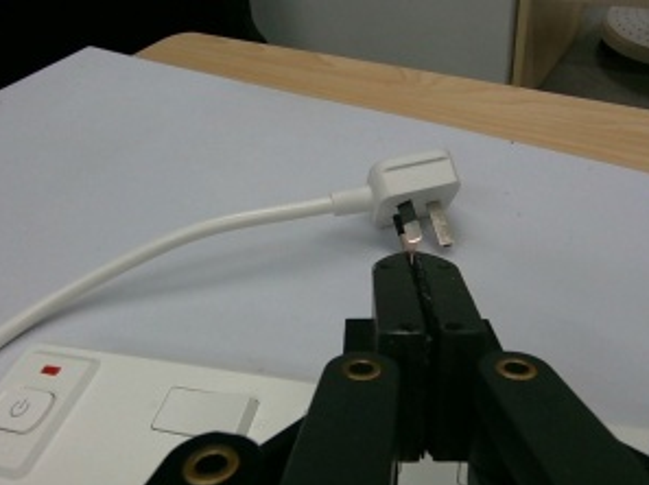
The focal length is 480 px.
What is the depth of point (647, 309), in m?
0.172
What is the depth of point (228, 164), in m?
0.271
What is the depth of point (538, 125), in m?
0.299
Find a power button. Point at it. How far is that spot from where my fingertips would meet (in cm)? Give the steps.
Where the fingertips would meet: at (408, 289), depth ≈ 11.2 cm
Power button: at (22, 405), depth ≈ 14.4 cm
Ahead = object depth - fingertip depth = 14.4 - 11.2 = 3.2 cm
Right of the fingertips ≈ -11.5 cm
Down from the fingertips ≈ 3.7 cm
Distance = sqrt(ahead^2 + right^2 + down^2) = sqrt(3.2^2 + (-11.5)^2 + 3.7^2) = 12.5 cm
